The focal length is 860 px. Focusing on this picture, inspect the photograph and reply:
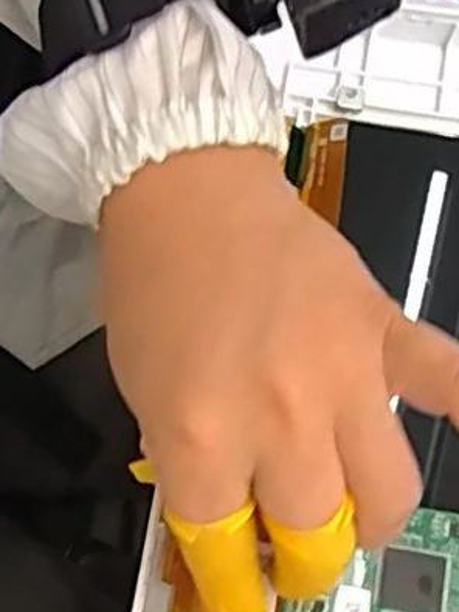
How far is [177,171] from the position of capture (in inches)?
9.45

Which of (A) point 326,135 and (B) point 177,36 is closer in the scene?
(B) point 177,36

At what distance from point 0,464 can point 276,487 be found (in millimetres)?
363

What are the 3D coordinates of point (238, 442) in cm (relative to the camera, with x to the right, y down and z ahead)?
(0.2, 3.4, 21.2)

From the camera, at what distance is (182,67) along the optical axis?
0.24 m

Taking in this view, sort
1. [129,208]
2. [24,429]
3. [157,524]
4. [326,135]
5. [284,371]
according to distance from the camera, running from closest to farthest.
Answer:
[284,371], [129,208], [157,524], [326,135], [24,429]

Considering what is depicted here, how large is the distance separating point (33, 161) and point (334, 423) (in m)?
0.12

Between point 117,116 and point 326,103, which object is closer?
point 117,116

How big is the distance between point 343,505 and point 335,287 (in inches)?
2.25

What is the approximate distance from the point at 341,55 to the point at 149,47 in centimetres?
13.7

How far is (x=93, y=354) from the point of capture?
51.6 cm

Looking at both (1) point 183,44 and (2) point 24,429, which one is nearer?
(1) point 183,44

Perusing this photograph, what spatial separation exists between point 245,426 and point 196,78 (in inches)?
3.81

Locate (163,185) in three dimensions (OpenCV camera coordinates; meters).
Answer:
(-0.018, -0.032, 0.238)

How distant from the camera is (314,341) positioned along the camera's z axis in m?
0.22

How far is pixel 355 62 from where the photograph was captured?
36.0cm

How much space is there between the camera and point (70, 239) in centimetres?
54.4

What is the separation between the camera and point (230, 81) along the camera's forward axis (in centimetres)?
24.4

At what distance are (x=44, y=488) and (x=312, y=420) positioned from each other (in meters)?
0.38

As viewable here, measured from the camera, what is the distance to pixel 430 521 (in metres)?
0.28

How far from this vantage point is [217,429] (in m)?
0.21

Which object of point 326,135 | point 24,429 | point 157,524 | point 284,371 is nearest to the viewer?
point 284,371

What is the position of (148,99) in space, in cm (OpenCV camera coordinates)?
(-2.2, -5.5, 24.1)
